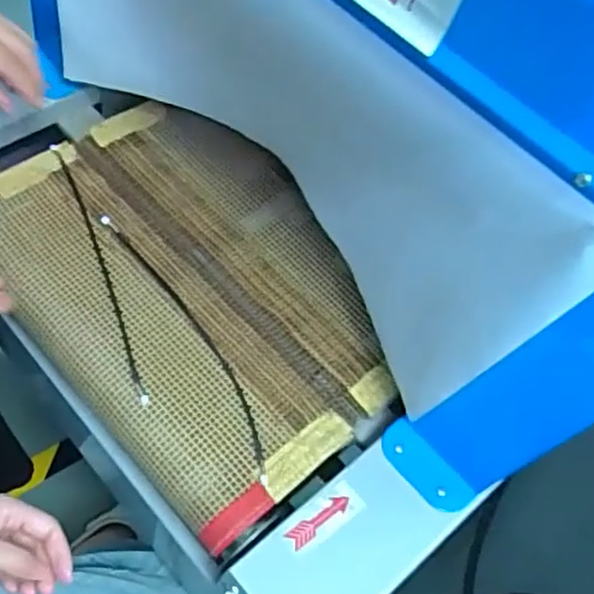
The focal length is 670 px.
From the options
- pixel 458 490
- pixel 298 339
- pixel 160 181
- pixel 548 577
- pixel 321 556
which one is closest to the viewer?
pixel 321 556

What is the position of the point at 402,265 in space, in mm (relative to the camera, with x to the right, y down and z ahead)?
(78, -23, 540)

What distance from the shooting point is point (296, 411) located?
54.5 centimetres

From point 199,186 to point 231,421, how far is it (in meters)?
0.25

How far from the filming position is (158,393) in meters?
0.53

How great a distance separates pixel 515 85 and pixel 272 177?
367mm

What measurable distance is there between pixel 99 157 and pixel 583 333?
0.46 m

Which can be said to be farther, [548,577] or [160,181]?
[548,577]

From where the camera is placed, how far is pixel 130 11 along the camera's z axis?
0.57 meters

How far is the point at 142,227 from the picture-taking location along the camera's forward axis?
2.008 feet

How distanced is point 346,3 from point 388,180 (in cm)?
13.7

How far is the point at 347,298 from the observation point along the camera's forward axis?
61.8cm

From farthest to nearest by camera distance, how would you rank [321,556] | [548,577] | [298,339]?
[548,577] → [298,339] → [321,556]

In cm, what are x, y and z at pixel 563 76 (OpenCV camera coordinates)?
(11.5, -9.7, 32.8)

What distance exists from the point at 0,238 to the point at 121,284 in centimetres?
11.7

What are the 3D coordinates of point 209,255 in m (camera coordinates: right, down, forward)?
(-0.083, -0.037, 0.613)

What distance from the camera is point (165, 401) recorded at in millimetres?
525

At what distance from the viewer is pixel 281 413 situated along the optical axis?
54.1cm

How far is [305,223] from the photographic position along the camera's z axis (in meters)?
0.67

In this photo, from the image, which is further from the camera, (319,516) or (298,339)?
(298,339)

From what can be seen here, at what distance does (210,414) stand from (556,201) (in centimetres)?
29.2

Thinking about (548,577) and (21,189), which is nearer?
(21,189)

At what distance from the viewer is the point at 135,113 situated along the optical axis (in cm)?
67.9
